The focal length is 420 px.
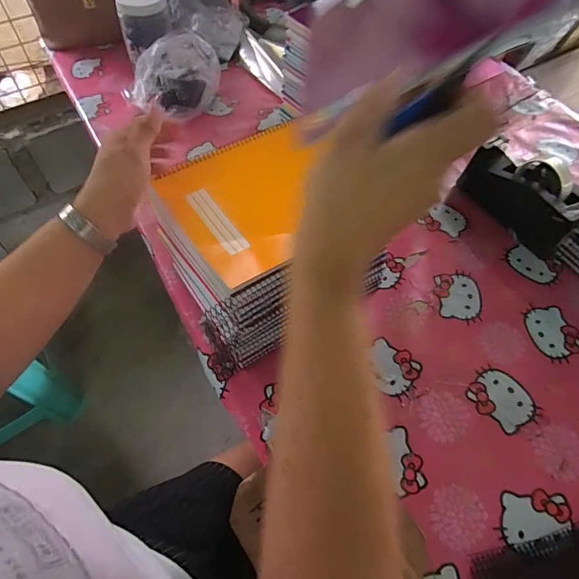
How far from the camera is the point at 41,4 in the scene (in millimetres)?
891

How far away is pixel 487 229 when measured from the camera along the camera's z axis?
701 mm

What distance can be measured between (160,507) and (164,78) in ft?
2.562

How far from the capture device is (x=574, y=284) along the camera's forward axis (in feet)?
2.122

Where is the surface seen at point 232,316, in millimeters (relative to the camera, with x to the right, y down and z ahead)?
(-62, 29, 456)

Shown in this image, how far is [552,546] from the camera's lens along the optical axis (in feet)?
1.496

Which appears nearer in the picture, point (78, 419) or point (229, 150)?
point (229, 150)

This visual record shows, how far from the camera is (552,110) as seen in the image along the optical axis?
86.6 cm

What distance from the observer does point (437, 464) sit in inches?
19.79

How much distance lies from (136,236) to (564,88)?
1451 millimetres

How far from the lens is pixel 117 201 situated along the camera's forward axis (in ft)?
1.311

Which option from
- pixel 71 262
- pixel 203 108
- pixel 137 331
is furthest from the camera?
pixel 137 331

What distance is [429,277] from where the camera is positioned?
2.132ft

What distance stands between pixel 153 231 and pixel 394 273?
15.59 inches

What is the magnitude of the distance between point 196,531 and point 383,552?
0.335 meters

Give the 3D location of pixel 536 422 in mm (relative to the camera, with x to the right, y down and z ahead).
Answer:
(313, 169, 532)

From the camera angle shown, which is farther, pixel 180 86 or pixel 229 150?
pixel 180 86

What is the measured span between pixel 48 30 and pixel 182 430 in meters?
1.033

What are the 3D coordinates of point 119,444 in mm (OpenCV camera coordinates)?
(-463, 422, 1126)

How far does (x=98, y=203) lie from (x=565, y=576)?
0.610 meters

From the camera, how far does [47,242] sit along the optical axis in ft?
1.227

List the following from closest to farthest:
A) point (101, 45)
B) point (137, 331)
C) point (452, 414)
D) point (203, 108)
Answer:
point (452, 414) < point (203, 108) < point (101, 45) < point (137, 331)

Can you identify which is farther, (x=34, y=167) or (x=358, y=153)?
(x=34, y=167)
